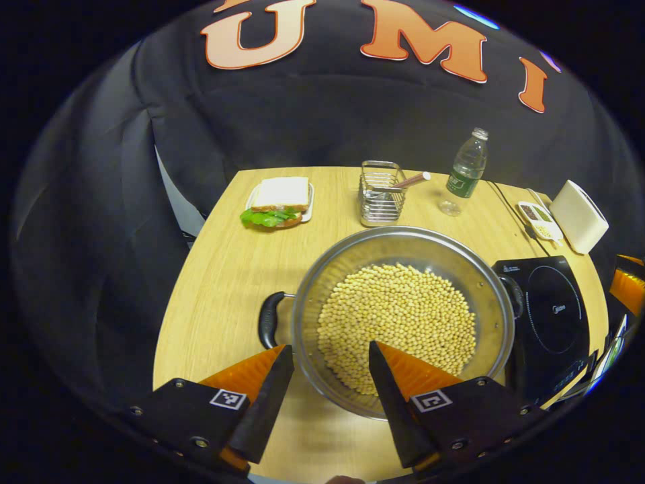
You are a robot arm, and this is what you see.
The surface at (371, 177) closer than the surface at (289, 317)? True or false?
False

Compute the depth of the surface at (314, 269) in camera coordinates.
Approximately 10.1 inches

Need the closer of the surface at (349, 230) and the surface at (205, 294) to the camera.
The surface at (205, 294)

Please give distance of the surface at (369, 331) from the surface at (371, 177).
Approximately 12.9 inches

